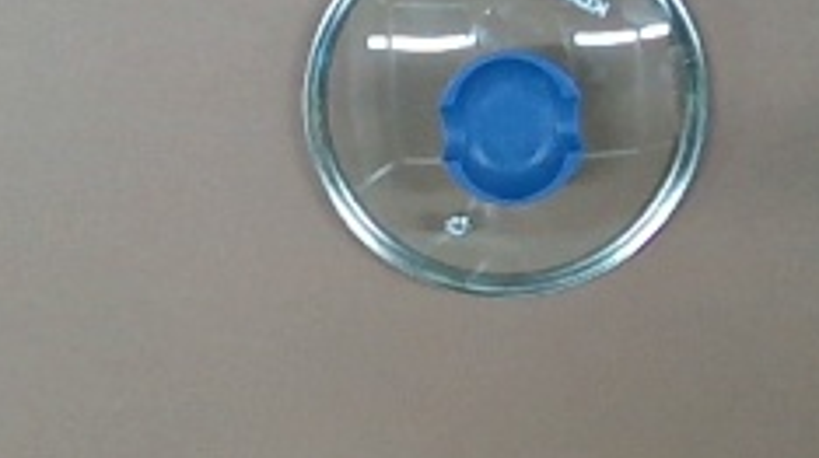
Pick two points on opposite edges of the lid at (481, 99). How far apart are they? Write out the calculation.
Actual size ≈ 17.4 cm
Opposite edges: (306, 99), (708, 99)
Size in the image = 708 - 306 = 402 px
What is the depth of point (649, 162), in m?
0.596
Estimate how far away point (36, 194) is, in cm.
60.0
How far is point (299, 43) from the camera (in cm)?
58.6
